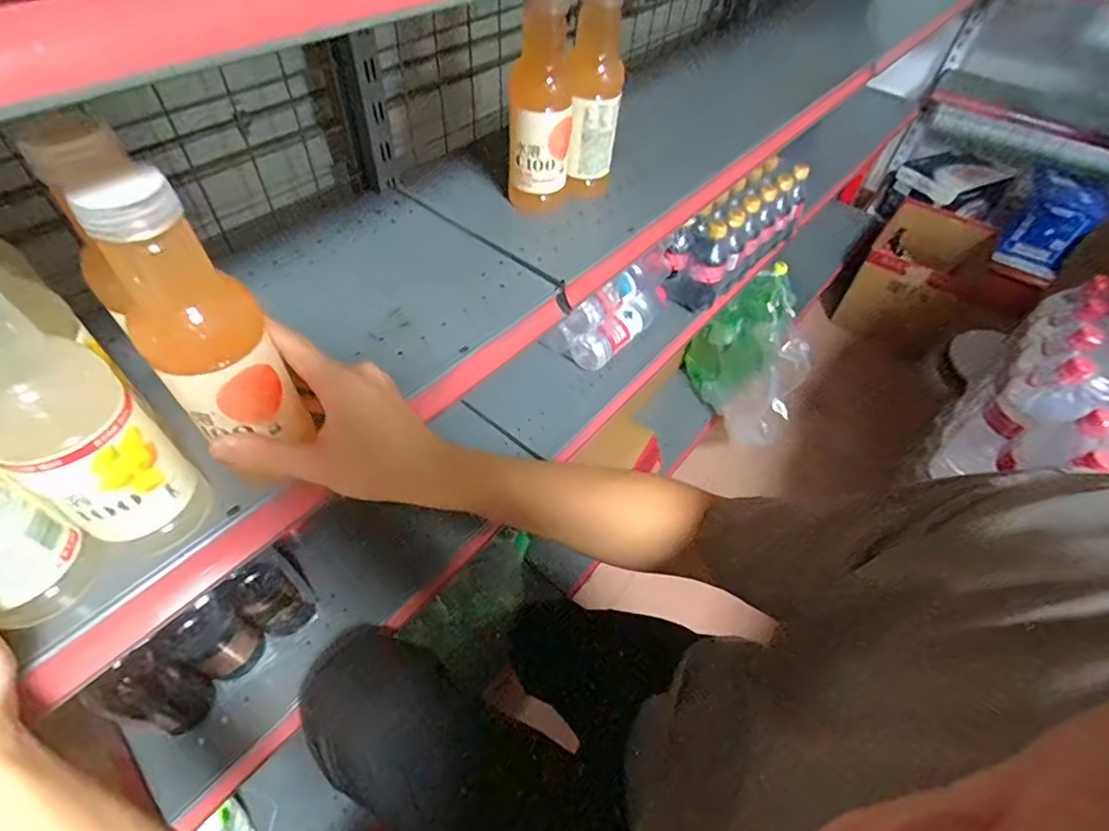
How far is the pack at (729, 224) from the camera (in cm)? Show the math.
Edge pixels: (665, 292), (809, 168)
Actual size ~ 35.7 cm
Size in pixels = sqrt((809 - 665)**2 + (292 - 168)**2) = 190 px
Focal length ~ 540 px
Distance from the camera = focal length * actual size / size in pixels = 540 * 35.7 / 190 = 101.5 cm
